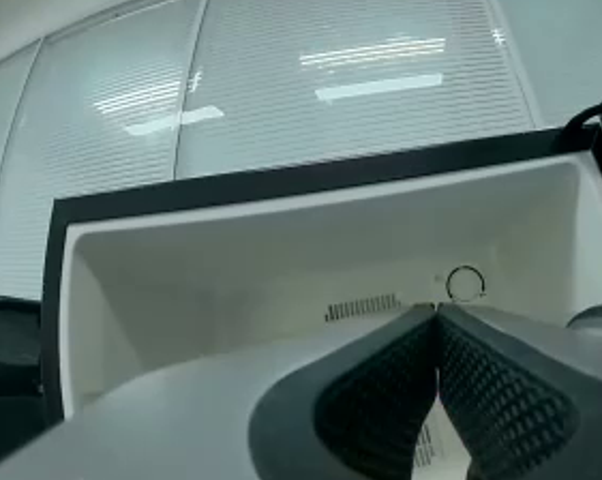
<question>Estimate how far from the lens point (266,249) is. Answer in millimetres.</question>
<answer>252 millimetres</answer>
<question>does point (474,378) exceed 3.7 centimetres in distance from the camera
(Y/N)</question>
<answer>Y</answer>
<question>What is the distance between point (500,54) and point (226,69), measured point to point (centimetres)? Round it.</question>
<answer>88 centimetres</answer>
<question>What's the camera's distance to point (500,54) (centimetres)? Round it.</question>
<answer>72 centimetres</answer>
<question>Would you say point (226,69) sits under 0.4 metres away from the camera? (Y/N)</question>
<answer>N</answer>
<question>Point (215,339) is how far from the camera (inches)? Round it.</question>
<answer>14 inches</answer>
